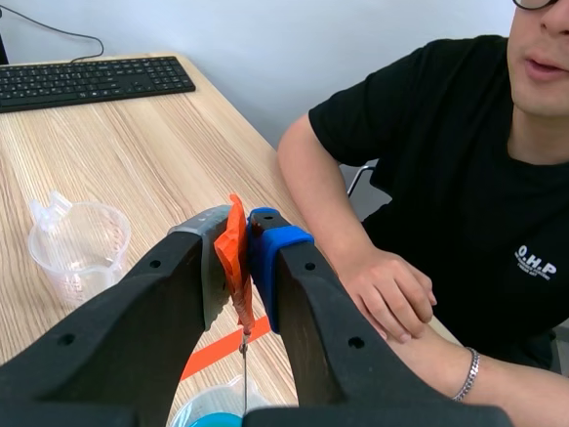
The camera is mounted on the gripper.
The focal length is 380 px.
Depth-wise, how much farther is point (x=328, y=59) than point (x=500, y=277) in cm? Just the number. 29.2
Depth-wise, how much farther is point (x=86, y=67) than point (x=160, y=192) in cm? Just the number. 14.4
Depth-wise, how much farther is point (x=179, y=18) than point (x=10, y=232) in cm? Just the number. 34.9
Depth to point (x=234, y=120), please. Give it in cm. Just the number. 73.3
